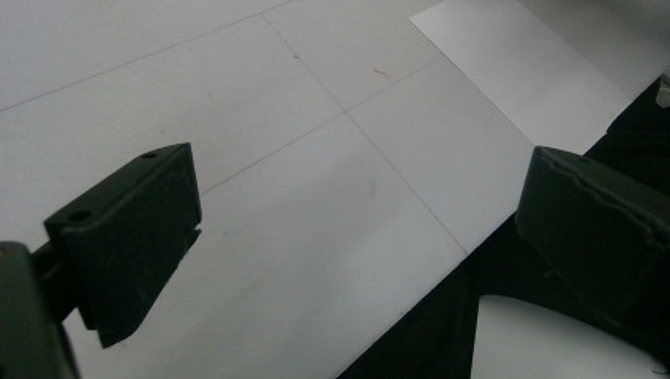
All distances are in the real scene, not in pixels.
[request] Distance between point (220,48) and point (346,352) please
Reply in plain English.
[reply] The distance separating point (220,48) and point (346,352) is roughly 19 centimetres.
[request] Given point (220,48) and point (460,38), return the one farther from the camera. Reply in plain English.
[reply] Of the two, point (220,48) and point (460,38), the farther is point (460,38).
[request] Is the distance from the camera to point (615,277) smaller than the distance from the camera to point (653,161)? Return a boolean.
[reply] True
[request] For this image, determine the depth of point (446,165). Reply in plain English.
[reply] Point (446,165) sits 21 centimetres from the camera.
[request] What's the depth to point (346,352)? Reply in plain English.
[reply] In camera coordinates, point (346,352) has a depth of 16 centimetres.
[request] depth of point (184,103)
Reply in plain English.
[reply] Judging by eye, point (184,103) is 19 centimetres from the camera.
